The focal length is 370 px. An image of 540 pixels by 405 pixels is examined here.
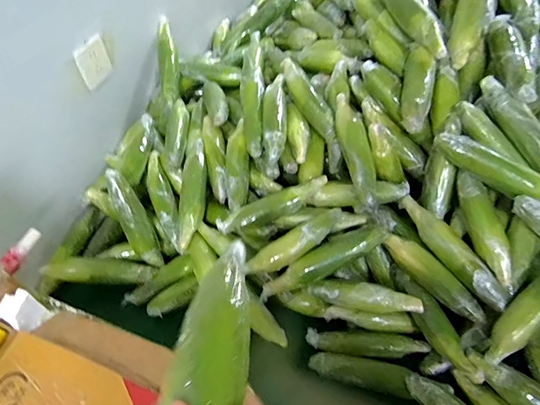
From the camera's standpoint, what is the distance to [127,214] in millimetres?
794

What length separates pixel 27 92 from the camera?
1.191 meters

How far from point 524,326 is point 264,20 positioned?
1040mm

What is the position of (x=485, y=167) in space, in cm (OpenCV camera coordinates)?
(39.4, -6.4, 70.1)

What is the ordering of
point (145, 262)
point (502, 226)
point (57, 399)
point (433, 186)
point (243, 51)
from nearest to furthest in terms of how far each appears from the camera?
point (57, 399) < point (502, 226) < point (433, 186) < point (145, 262) < point (243, 51)

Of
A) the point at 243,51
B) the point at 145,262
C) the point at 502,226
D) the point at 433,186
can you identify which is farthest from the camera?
the point at 243,51

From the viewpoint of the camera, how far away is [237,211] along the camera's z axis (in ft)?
2.609

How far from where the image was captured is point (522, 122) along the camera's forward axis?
72.0 centimetres

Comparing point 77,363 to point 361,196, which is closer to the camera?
point 77,363

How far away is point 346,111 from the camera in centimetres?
80.3

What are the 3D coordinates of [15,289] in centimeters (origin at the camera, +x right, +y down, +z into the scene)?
(-35.9, 12.2, 51.5)

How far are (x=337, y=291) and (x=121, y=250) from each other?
0.499 meters

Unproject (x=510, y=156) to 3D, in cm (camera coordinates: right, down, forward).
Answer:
(46.3, -8.9, 74.1)

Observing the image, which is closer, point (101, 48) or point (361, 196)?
point (361, 196)

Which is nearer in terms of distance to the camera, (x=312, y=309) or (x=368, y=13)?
(x=312, y=309)

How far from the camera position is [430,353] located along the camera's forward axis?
0.745 meters

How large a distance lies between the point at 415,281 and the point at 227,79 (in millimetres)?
705

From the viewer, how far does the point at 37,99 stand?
1207 mm

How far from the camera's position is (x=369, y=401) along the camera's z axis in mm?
739

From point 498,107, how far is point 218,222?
0.592m

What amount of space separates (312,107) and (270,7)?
51.1 centimetres

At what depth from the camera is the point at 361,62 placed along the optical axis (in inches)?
34.32

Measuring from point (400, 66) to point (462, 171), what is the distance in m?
0.275
